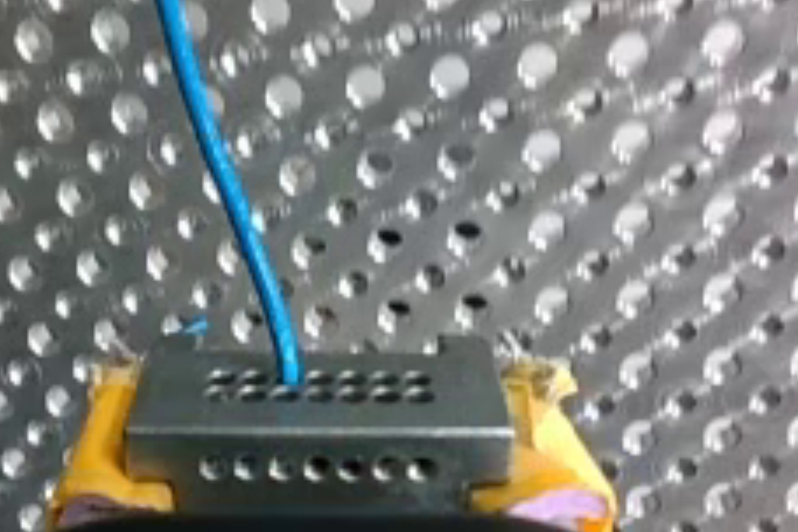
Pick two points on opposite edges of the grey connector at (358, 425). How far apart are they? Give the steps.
Physical size ~ 4.2 cm
Edge pixels: (131, 422), (509, 427)
Apparent size = sqrt((509 - 131)**2 + (427 - 422)**2) = 378 px
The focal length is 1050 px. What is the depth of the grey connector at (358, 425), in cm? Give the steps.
Depth = focal length * physical size / apparent size = 1050 * 4.2 / 378 = 11.7 cm
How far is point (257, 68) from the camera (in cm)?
25.2
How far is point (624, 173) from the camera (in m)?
0.25
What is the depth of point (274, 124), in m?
0.26
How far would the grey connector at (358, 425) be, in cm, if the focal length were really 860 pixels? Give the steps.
Depth = focal length * physical size / apparent size = 860 * 4.2 / 378 = 9.6 cm
